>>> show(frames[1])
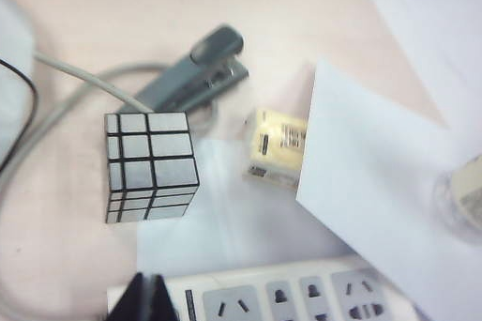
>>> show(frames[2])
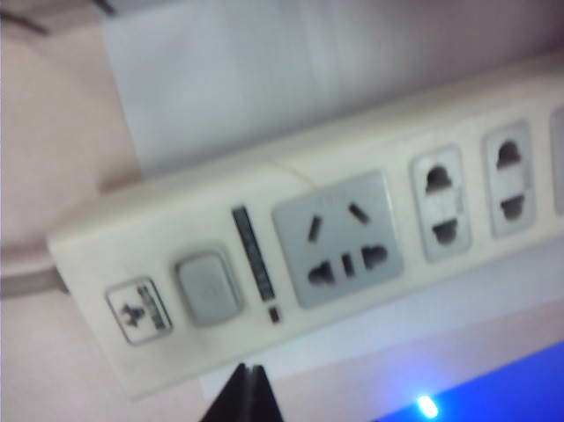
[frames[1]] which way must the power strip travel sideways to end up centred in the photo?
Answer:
Left.
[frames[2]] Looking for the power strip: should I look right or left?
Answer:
Left.
